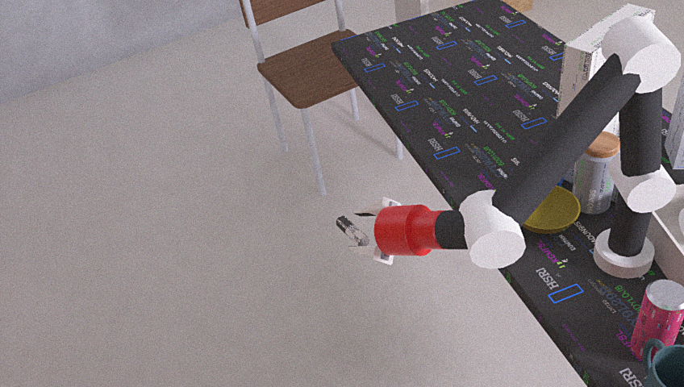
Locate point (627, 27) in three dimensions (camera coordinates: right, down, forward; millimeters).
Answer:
(361, -211, 756)

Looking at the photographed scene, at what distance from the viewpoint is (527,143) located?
4.228 feet

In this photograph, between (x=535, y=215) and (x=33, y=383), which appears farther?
(x=33, y=383)

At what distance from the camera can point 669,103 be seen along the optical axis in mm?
2584

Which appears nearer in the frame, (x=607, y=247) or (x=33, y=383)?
(x=607, y=247)

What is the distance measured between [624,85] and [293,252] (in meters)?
1.64

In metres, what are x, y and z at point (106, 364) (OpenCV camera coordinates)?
(-0.785, 0.568, 1.988)

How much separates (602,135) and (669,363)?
41.2 centimetres

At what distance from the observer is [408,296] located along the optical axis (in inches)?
79.31

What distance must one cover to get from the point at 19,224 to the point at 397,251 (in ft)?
7.57

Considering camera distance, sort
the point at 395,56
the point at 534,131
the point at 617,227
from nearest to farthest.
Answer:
the point at 617,227 < the point at 534,131 < the point at 395,56

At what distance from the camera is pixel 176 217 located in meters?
2.50

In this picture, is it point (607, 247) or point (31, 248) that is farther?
point (31, 248)

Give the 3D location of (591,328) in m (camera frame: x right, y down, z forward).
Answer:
(0.389, 0.210, 0.930)

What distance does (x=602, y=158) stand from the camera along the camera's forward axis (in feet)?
3.34

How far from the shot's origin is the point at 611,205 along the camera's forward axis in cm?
111.7

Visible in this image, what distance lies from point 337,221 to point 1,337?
1753 millimetres

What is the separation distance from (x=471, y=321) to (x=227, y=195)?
3.874 feet

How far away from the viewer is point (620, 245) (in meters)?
0.97

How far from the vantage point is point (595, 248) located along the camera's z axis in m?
1.01

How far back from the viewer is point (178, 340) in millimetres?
2016

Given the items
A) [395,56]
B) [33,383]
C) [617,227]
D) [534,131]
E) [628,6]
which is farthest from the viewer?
[33,383]

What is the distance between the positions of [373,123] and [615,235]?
6.200 ft
